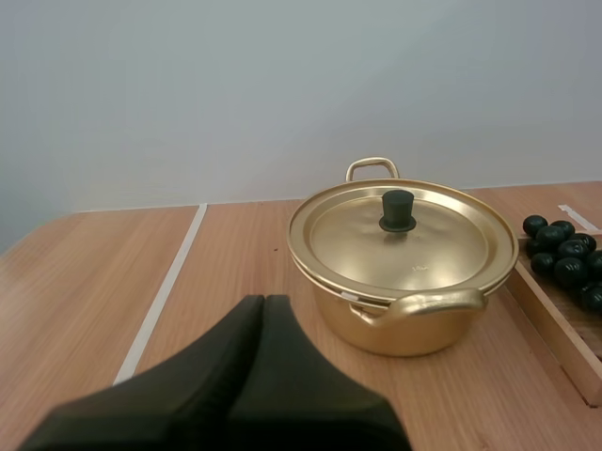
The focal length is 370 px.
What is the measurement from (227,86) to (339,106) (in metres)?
0.133

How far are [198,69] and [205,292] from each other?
0.824ft

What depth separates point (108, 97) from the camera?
1.403 ft

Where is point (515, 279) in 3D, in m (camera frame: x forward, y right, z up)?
(0.309, 0.177, -0.047)

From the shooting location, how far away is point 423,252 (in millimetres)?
255

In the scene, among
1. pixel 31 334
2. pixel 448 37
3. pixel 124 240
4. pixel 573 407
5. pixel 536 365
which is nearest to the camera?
pixel 573 407

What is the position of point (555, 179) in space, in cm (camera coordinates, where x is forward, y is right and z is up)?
(48.6, 33.3, 6.0)

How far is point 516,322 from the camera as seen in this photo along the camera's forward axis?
29.0cm

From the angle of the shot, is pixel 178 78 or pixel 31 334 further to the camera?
pixel 178 78

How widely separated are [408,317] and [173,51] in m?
0.377

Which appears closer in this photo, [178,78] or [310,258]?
[310,258]

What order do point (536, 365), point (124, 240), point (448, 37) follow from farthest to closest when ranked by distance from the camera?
point (124, 240) → point (448, 37) → point (536, 365)

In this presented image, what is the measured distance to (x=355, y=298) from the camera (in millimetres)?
229

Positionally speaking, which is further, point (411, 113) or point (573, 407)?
point (411, 113)

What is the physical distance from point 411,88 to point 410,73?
0.017 metres

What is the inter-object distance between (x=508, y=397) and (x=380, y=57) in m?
0.348

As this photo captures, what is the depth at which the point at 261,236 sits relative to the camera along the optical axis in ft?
1.397

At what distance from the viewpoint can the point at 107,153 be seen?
0.465m

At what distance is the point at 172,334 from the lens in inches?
11.93

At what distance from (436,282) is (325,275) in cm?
7.1

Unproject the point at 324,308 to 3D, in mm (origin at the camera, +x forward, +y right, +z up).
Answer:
(276, 13, -64)

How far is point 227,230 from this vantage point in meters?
0.441

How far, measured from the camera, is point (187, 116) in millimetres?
440
